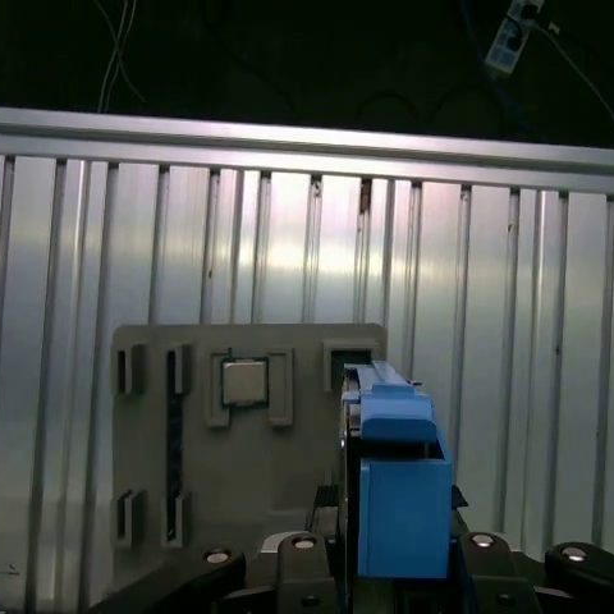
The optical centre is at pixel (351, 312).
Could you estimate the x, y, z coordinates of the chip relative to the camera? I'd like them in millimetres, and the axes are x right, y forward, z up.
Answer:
[-79, 377, -51]
